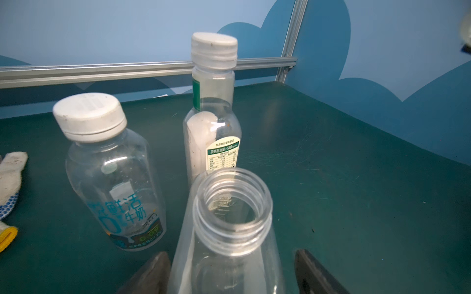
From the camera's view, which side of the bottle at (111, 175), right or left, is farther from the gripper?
left
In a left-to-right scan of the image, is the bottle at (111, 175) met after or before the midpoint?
before
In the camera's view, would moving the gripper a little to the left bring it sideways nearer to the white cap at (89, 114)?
yes
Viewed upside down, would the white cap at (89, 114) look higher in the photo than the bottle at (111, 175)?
no
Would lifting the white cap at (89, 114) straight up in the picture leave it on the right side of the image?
no
